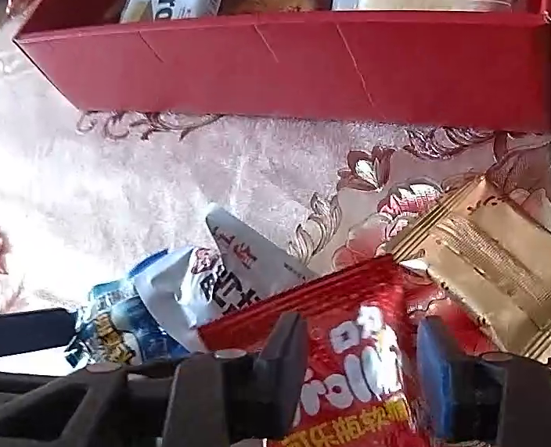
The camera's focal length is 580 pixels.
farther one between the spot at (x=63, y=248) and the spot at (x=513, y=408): The spot at (x=63, y=248).
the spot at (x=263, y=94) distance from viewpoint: 27.0 centimeters.
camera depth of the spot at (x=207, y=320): 22.2 centimeters.
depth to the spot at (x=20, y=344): 24.0 centimeters.
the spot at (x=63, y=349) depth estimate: 26.8 centimeters.
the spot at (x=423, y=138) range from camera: 25.1 centimeters.
